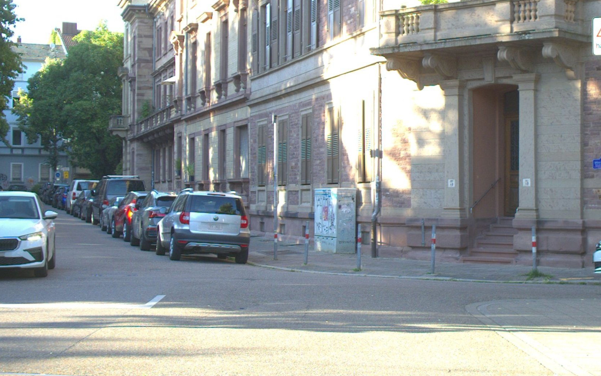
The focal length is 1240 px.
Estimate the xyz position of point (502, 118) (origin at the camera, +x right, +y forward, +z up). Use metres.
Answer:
(4.60, 28.21, 1.57)

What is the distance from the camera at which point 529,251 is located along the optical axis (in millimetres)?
26095

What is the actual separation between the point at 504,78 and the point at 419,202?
3.64 m

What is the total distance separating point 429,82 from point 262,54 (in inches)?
616

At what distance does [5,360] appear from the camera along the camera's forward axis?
1103cm

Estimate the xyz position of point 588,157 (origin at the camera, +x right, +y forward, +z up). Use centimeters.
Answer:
(588, 2535, 61)

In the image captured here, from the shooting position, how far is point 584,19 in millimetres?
25312

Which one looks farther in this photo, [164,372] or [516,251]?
[516,251]

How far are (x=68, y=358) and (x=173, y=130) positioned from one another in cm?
5286

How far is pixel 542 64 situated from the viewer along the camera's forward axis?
2602cm

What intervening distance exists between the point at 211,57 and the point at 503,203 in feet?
87.9

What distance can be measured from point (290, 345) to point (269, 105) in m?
29.2

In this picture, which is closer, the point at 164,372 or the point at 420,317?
the point at 164,372

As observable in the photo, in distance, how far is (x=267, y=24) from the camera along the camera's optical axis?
42024 millimetres

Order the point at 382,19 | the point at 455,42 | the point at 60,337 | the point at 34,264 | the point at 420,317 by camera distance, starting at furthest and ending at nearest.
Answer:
the point at 382,19 > the point at 455,42 > the point at 34,264 > the point at 420,317 > the point at 60,337

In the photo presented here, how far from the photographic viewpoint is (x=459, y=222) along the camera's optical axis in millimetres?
27357

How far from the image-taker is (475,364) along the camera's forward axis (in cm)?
1094

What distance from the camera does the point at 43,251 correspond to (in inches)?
810

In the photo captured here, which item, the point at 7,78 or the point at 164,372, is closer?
the point at 164,372

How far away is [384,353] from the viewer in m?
11.6

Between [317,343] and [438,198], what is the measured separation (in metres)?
16.1

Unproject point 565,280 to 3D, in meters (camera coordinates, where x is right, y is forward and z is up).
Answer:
(5.05, 23.61, -1.75)

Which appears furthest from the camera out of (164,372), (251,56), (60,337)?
(251,56)
